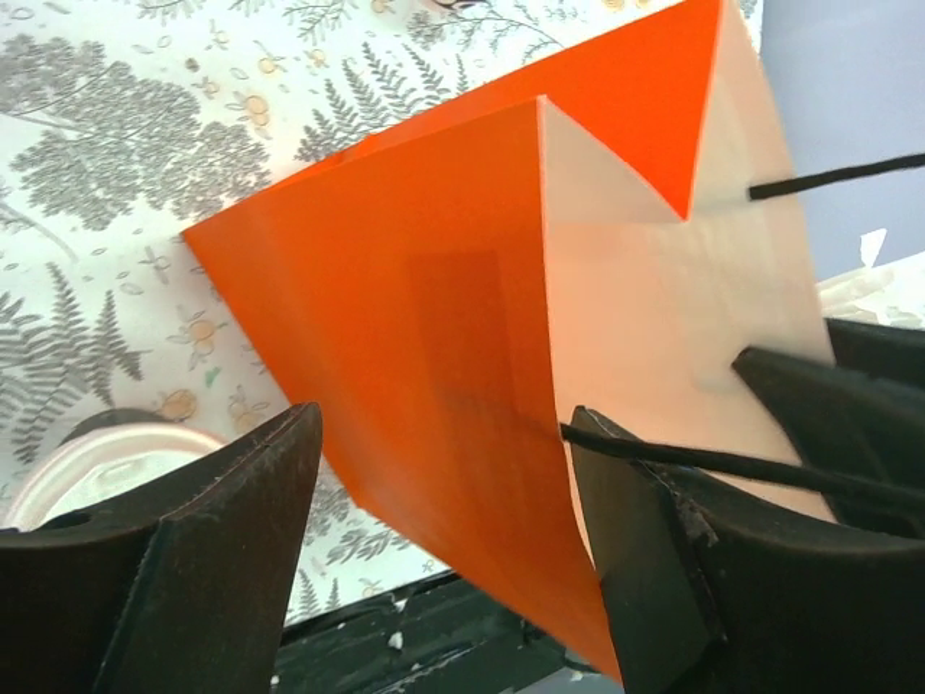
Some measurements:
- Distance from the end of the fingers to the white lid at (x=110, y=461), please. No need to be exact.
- It's 13 cm.
